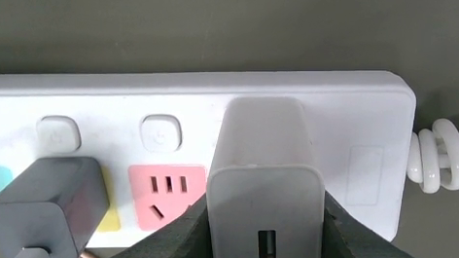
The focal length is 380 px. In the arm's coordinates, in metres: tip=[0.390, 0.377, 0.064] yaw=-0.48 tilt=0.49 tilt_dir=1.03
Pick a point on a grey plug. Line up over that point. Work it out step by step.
Grey plug: at (53, 205)
Spot straight below the gripper: (267, 193)
Offset right in the picture: about -0.073 m
Offset up in the picture: about 0.005 m (as if seen from straight overhead; perspective puts the point's pixel below the landing spot)
Picture right, in the arm's axes = (cos(yaw), sin(yaw)) = (cos(-0.48), sin(-0.48)) = (0.887, -0.462)
Picture up, in the arm's axes = (-sin(yaw), cos(yaw)) = (0.462, 0.887)
Move = offset right * picture right + offset up * picture up = -0.073 * (0.887, -0.462) + 0.005 * (0.462, 0.887) = (-0.062, 0.038) m
Goal = tip + move = (0.390, 0.377) + (-0.062, 0.038) = (0.328, 0.415) m
Length of the move = sqrt((-0.062)^2 + 0.038^2) = 0.073 m
Lined up before the move (within 0.02 m)? 0.073 >= 0.02, so no
